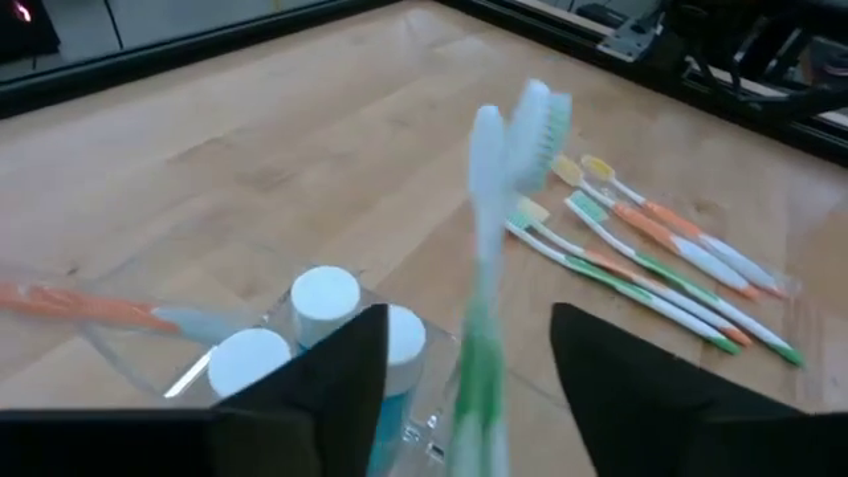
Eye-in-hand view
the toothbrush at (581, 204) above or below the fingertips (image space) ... above
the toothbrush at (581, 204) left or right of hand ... right
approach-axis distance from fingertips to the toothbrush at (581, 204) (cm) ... 22.8
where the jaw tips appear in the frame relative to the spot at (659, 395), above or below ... above
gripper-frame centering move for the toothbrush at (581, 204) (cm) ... right 10.9; down 3.1
